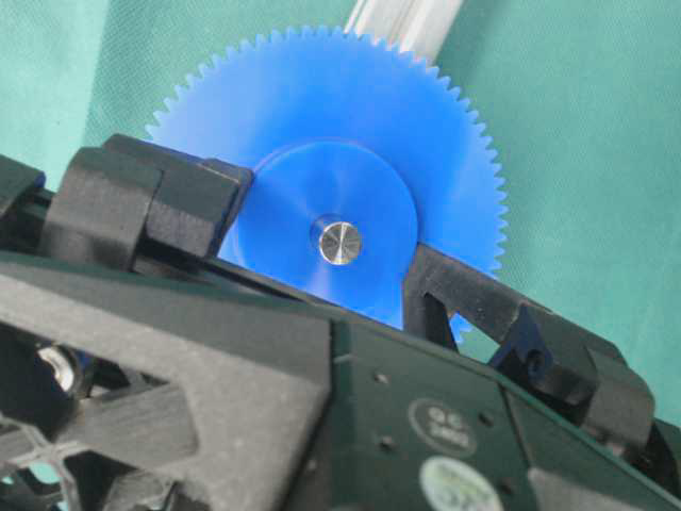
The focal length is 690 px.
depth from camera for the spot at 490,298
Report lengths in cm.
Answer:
Approx. 16.0 cm
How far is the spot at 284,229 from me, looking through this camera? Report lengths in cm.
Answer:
Approx. 17.2 cm
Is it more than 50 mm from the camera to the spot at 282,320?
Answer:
Yes
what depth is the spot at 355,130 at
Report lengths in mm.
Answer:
Approx. 172 mm
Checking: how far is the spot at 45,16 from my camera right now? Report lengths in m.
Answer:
Approx. 0.220 m
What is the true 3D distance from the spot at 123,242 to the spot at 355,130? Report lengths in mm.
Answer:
Approx. 75 mm
